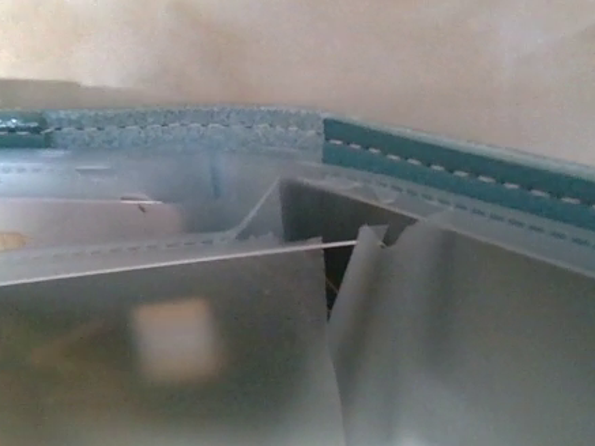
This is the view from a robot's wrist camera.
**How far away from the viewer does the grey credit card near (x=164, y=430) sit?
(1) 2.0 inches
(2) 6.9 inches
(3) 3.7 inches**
(3)

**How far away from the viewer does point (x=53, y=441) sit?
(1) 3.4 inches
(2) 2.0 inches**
(1)

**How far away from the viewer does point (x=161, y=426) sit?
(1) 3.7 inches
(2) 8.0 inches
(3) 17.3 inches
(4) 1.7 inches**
(1)

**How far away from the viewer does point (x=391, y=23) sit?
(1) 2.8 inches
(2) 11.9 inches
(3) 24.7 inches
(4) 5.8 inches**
(1)

